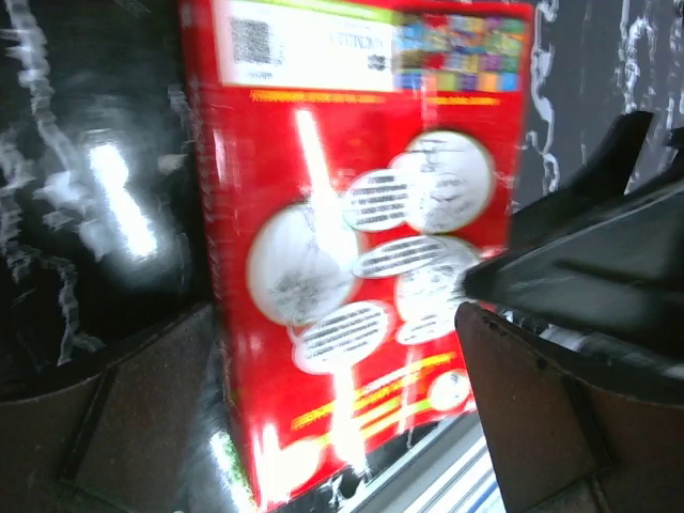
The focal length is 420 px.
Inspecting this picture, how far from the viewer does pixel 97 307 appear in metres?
0.130

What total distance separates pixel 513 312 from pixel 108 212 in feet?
0.482

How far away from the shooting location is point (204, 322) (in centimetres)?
13.8

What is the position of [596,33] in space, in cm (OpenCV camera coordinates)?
(17.5, -15.7, 28.4)

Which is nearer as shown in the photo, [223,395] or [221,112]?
[221,112]

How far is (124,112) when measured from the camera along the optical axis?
0.123 meters

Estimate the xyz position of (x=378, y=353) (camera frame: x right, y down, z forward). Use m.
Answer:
(0.016, 0.041, 0.185)

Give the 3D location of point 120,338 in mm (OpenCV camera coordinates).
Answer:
(-73, 26, 136)

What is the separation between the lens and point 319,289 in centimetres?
15.9

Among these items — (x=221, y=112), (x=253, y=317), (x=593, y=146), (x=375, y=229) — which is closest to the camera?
(x=221, y=112)

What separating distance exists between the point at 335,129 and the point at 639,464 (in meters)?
0.123

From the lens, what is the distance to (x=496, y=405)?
114mm

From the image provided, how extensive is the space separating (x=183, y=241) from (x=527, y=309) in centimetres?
13.0

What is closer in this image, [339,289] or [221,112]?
[221,112]

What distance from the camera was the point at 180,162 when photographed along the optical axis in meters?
0.136

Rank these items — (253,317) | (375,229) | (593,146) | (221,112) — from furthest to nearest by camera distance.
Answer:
1. (593,146)
2. (375,229)
3. (253,317)
4. (221,112)

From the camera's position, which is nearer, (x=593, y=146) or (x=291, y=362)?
(x=291, y=362)

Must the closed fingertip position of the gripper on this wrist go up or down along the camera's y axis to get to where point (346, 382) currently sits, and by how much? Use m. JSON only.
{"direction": "down", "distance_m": 0.033}

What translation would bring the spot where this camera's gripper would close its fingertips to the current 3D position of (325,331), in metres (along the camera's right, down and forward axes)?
(-0.005, 0.009, 0.016)

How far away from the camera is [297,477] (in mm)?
174

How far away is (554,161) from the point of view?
0.286m

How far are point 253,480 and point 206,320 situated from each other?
2.76 inches

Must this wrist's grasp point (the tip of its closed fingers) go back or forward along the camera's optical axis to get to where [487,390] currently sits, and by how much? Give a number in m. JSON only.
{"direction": "back", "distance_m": 0.027}

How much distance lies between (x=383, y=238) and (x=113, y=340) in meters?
0.104

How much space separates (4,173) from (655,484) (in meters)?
0.155

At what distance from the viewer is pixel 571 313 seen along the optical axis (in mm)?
156

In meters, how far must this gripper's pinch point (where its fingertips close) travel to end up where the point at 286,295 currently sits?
0.020
